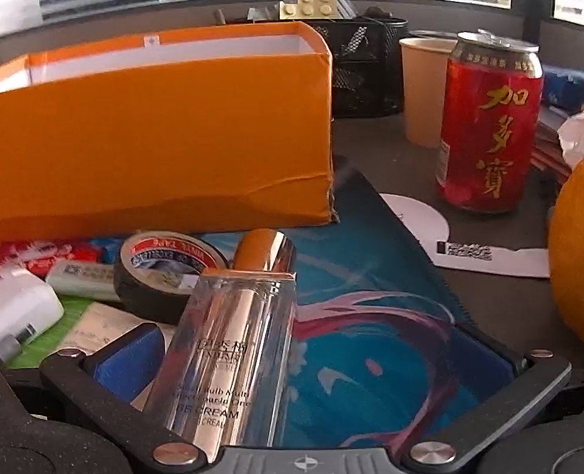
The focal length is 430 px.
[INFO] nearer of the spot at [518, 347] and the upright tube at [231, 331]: the upright tube at [231, 331]
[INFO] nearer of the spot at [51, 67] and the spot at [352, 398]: the spot at [352, 398]
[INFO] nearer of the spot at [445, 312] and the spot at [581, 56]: the spot at [445, 312]
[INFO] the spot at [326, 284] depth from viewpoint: 8.6 inches
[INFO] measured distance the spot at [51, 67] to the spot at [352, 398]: 15.9 inches
